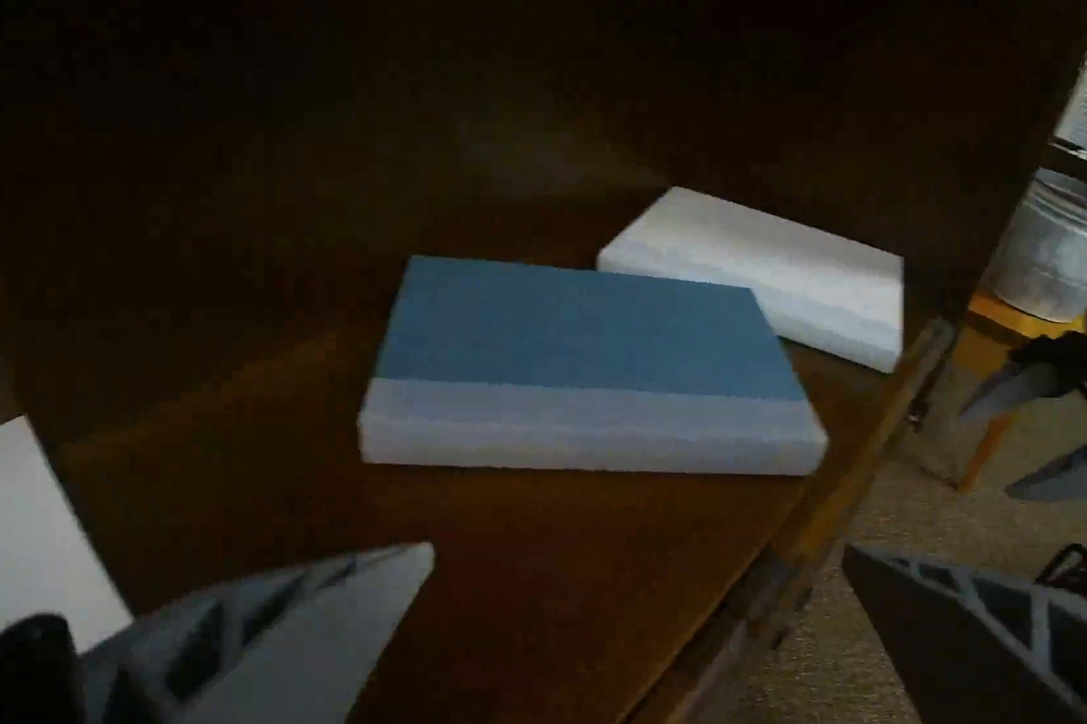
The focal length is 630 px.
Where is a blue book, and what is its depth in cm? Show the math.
Pixel: (581, 358)
Edge pixels: (377, 360), (796, 376)
Span in the image = √((796 - 377)² + (376 - 360)²) = 419 px
Real span ≈ 24.0 cm
Depth = focal length × real span / span in the image = 630 × 24.0 / 419 = 36.1 cm
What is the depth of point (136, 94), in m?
0.232
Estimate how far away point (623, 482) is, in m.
0.329
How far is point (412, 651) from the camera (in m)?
0.238
